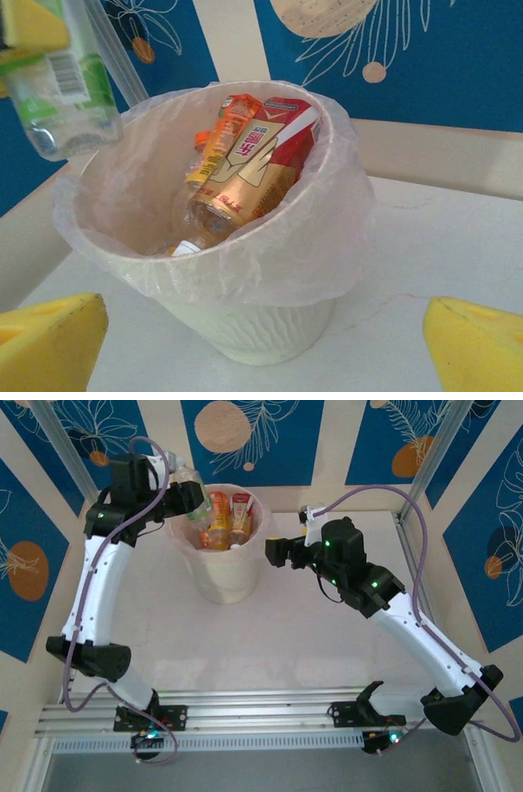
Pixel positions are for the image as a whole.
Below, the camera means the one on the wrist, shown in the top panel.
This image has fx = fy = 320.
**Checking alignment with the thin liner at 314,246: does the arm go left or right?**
right

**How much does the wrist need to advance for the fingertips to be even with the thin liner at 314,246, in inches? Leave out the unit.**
4.8

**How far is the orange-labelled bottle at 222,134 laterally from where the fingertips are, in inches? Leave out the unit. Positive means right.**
-1.7

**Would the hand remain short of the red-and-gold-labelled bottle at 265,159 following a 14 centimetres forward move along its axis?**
Yes

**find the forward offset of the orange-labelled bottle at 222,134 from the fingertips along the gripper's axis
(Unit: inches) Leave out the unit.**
10.5

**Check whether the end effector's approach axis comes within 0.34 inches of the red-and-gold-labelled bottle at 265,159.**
No

